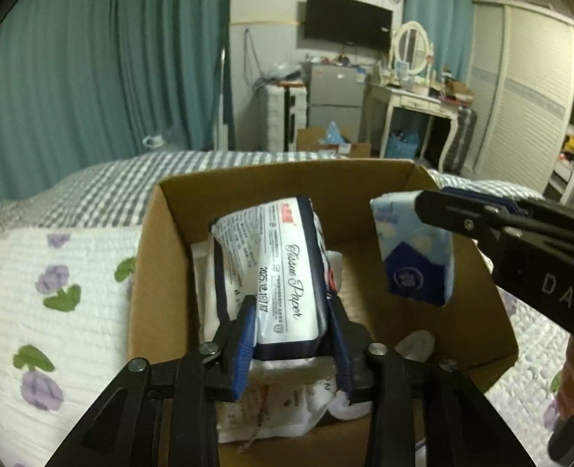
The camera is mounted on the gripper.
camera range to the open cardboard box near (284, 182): 0.6 ft.
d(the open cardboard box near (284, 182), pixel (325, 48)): 6.0 ft.
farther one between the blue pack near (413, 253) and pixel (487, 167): Pixel (487, 167).
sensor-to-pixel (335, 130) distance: 4.4 ft.
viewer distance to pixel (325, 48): 4.6 ft.
